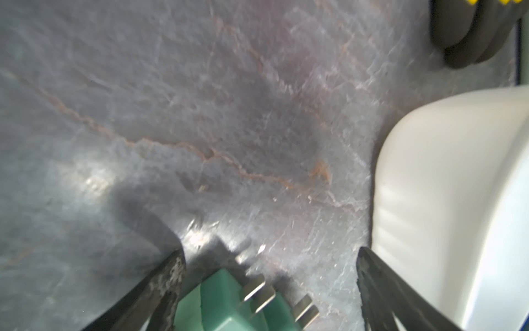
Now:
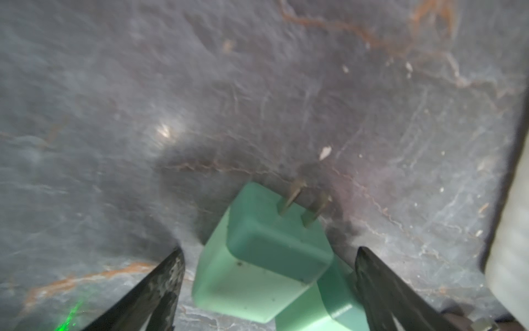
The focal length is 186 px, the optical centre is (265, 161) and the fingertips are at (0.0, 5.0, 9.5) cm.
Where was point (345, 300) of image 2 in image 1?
out of view
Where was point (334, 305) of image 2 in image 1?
out of view
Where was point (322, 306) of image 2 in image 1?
out of view
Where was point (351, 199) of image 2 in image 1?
[278, 279]
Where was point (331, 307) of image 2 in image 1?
out of view
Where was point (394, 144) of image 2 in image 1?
[304, 240]
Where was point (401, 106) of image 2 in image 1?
[307, 218]
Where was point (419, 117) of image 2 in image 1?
[317, 223]
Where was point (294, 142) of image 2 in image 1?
[241, 243]
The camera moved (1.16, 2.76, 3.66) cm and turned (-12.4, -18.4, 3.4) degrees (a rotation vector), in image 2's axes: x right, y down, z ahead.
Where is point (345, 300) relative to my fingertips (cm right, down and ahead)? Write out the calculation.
In image 1: out of view, so can't triangulate
Depth by eye ≈ 8.4 cm
Right of the camera ≈ 3.6 cm
Down from the camera ≈ 5.9 cm
Offset = (right, down, depth) - fingertips = (3.6, 5.9, 8.4) - (0.0, 5.0, 9.5) = (3.6, 0.9, -1.1) cm
Between the fingers? maybe
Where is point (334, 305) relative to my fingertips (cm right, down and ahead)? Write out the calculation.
In image 1: out of view, so can't triangulate
Depth by eye ≈ 8.4 cm
Right of the camera ≈ 3.1 cm
Down from the camera ≈ 6.1 cm
Offset = (right, down, depth) - fingertips = (3.1, 6.1, 8.4) - (0.0, 5.0, 9.5) = (3.1, 1.1, -1.1) cm
Between the fingers? maybe
